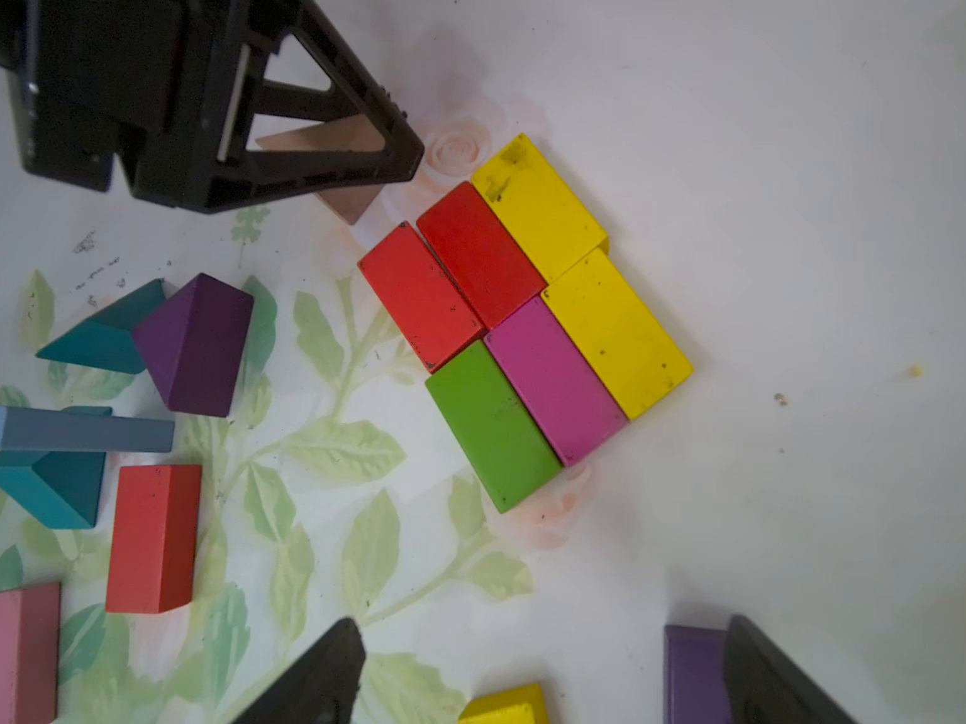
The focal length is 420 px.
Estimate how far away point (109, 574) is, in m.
0.207
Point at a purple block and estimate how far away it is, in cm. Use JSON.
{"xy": [693, 684], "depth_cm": 14.4}
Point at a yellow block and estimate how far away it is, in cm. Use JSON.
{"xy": [503, 718], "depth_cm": 15.3}
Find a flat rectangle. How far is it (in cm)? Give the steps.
Position in the image: (522, 313)
Edge pixels: (507, 318), (598, 445)
Apparent size = √((598 - 507)² + (445 - 318)²) = 156 px
Physical size ≈ 6.0 cm
Depth = focal length · physical size / apparent size = 420 · 6.0 / 156 = 16.2 cm
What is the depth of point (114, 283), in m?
0.231
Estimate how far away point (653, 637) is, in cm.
16.2
